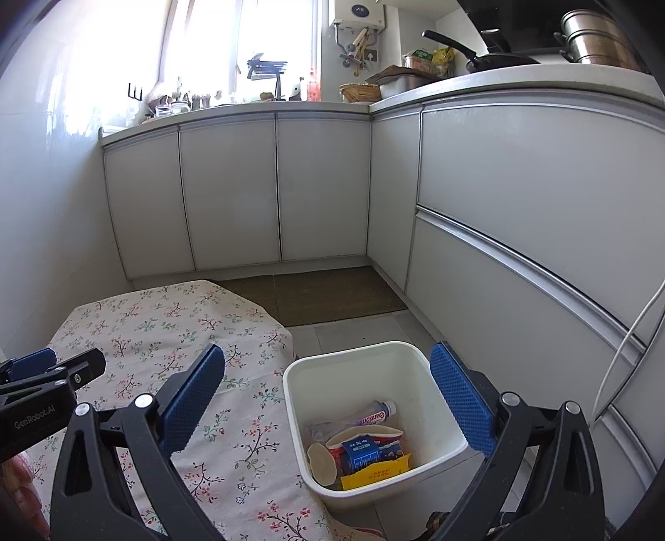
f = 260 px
<question>Can you tell how far pixel (265, 259) is from the camera?</question>
<answer>Approximately 1114 mm</answer>
<question>how far pixel (139, 340) from pixel (409, 80)</question>
<answer>Approximately 1050 mm</answer>
<question>Is pixel (333, 120) further back in the scene than pixel (324, 375)?</question>
<answer>Yes</answer>
